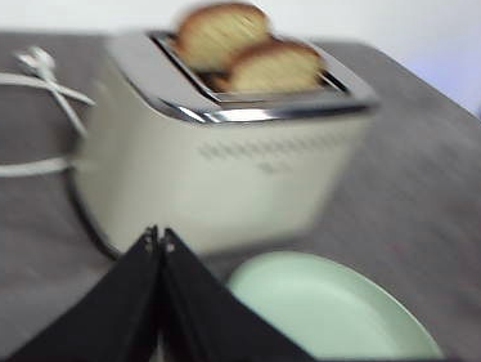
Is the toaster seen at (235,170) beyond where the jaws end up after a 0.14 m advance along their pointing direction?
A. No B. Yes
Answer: B.
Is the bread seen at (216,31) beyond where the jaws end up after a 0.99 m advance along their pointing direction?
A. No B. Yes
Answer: A.
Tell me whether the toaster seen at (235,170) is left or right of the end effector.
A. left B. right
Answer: B.
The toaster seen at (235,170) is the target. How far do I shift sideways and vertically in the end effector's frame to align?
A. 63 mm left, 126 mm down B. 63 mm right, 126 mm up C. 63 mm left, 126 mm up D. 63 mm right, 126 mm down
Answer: D.
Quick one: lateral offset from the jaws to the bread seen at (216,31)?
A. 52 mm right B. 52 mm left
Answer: A.
